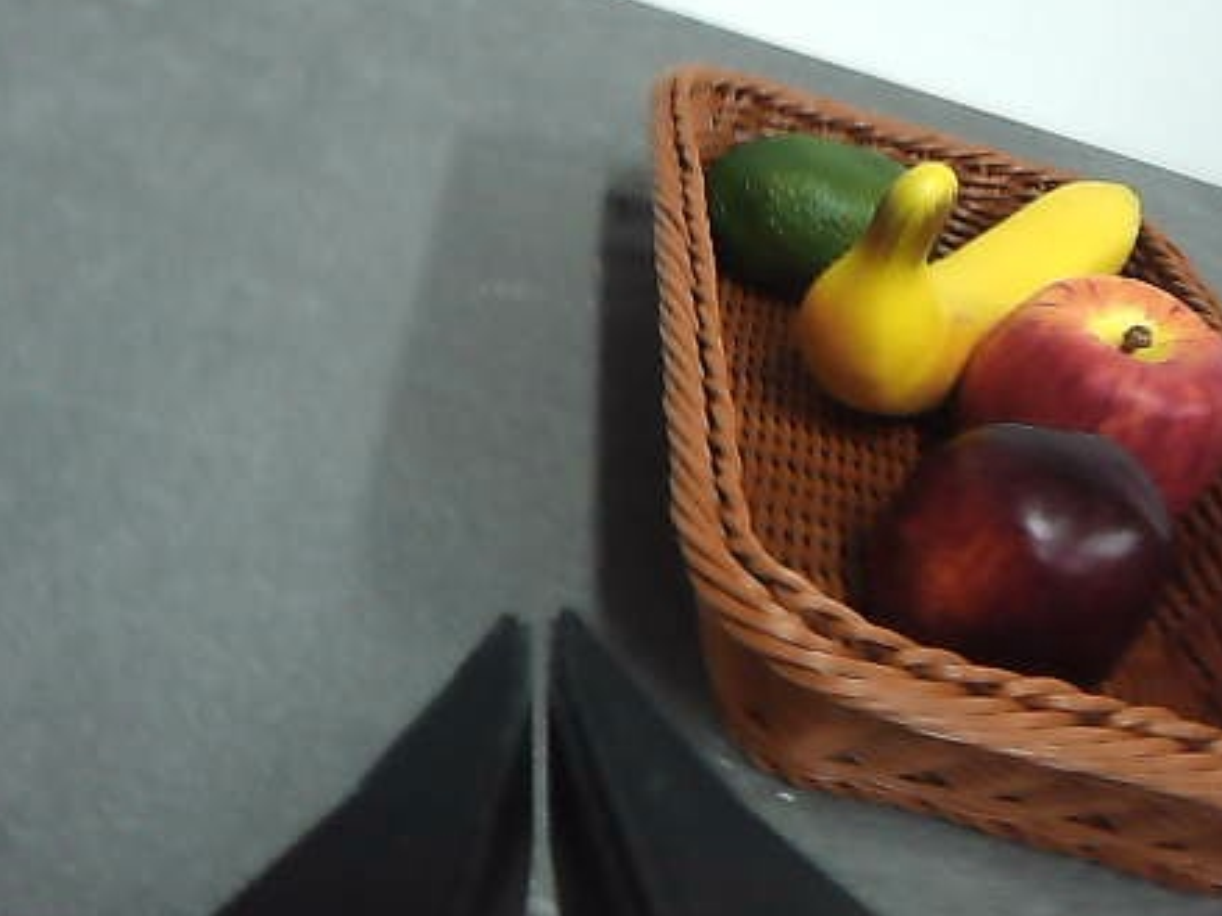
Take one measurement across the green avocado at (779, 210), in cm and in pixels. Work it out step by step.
Physical size ≈ 5.5 cm
Endpoints: (738, 276), (826, 138)
Apparent size = √((826 - 738)² + (276 - 138)²) = 164 px
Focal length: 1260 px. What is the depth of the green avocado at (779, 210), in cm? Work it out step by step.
Distance from the camera = focal length × physical size / apparent size = 1260 × 5.5 / 164 = 42.3 cm
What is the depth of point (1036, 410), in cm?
33.6
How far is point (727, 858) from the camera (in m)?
0.079
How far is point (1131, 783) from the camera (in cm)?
22.9
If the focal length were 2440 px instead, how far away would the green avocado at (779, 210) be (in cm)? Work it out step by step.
Distance from the camera = focal length × physical size / apparent size = 2440 × 5.5 / 164 = 81.8 cm
